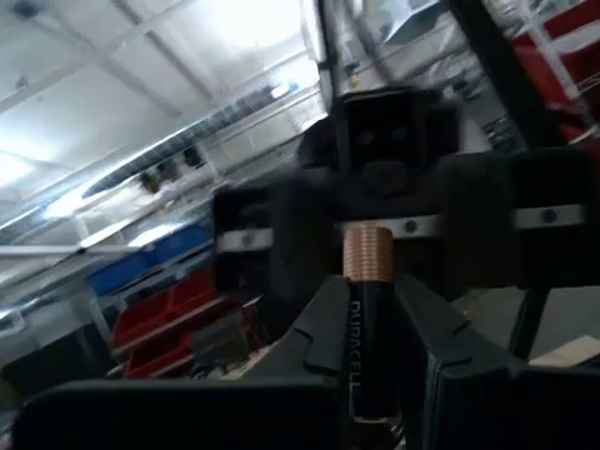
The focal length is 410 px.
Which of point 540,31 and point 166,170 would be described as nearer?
point 540,31

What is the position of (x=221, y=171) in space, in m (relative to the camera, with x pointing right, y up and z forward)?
(-0.808, 0.556, 4.299)

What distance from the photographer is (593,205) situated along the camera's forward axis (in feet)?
0.539

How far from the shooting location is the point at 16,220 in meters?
3.836

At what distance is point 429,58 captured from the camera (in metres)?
4.317

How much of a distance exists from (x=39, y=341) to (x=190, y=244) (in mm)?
2010

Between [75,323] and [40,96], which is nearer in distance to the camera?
[40,96]

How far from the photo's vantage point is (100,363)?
3831 millimetres

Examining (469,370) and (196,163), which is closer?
(469,370)

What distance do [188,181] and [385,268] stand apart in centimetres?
440.2

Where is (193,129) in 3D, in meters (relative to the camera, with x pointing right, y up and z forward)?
(-0.986, 0.889, 3.834)

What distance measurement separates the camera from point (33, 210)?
3842mm

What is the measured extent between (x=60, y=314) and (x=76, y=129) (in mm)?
1932

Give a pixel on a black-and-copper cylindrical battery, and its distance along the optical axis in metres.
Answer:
[366,328], 0.096 metres

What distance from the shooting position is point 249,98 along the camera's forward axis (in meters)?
3.775

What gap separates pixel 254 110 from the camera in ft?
12.728

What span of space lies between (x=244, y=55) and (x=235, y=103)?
1.388ft

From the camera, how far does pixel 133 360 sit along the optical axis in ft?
11.299
